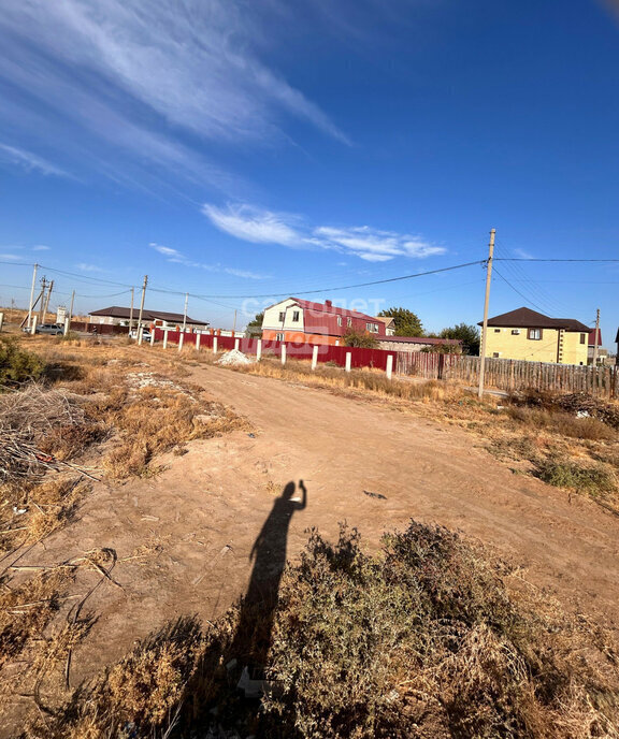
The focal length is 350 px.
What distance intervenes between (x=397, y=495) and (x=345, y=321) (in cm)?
4214

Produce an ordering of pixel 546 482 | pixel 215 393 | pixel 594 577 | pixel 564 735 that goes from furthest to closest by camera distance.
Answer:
pixel 215 393
pixel 546 482
pixel 594 577
pixel 564 735

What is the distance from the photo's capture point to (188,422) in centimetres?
713

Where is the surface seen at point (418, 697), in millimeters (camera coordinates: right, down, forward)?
(630, 1897, 2004)

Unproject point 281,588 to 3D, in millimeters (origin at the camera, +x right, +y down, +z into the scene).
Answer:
(-233, 1787, 2834)

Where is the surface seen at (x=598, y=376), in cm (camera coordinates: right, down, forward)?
(1278, 31, 1536)

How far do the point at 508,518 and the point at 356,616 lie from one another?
2.75 metres

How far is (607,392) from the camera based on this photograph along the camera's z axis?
15.1m

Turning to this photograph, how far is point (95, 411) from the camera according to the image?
283 inches

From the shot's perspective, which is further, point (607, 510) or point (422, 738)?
point (607, 510)

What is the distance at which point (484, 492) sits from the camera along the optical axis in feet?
16.2

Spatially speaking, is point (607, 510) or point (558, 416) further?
point (558, 416)

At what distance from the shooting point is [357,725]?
5.78 feet

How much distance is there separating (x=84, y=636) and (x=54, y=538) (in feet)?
4.78

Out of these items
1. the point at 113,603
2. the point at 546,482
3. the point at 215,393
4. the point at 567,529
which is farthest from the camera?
the point at 215,393

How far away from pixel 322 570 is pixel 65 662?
1.81 meters

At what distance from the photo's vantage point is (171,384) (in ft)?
38.5

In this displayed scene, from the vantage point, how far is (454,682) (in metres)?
2.04

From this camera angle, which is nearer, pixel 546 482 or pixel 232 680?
pixel 232 680

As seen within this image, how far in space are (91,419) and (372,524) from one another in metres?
5.68

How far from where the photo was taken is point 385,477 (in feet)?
17.6

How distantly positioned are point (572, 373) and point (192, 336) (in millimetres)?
31081

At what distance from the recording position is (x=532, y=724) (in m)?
1.78
